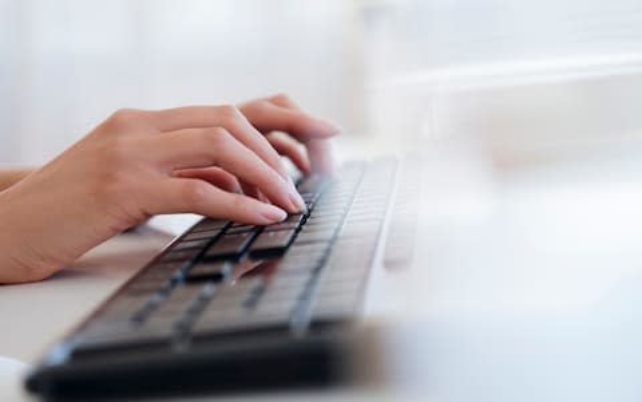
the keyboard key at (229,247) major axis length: 2.1 cm.
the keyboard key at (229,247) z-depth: 46.8 cm.
